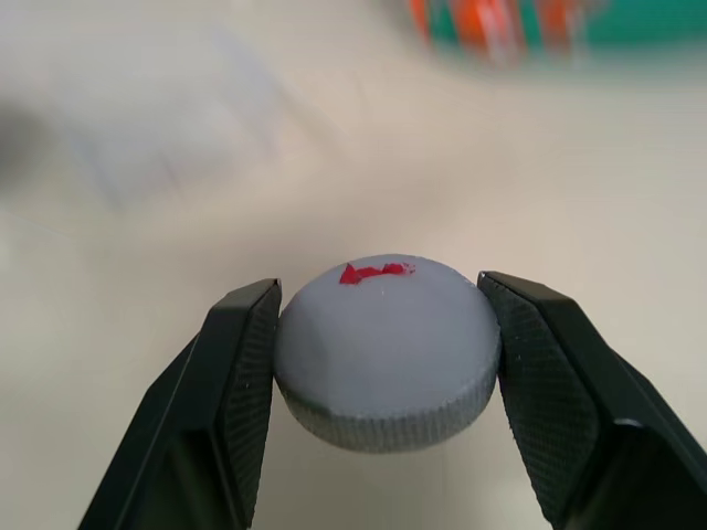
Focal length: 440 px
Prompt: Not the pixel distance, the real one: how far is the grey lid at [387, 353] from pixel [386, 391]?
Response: Approximately 0.7 cm

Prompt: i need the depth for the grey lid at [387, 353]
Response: Approximately 7.8 cm

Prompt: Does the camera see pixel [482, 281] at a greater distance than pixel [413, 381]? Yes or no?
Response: Yes

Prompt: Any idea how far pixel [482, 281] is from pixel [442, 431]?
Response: Approximately 3.7 cm

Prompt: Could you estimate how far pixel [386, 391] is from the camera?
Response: Approximately 7.3 cm

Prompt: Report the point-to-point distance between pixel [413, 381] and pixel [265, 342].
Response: Approximately 2.8 cm

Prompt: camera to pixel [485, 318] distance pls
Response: Approximately 8.7 cm

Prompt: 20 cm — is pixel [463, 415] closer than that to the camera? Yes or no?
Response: Yes

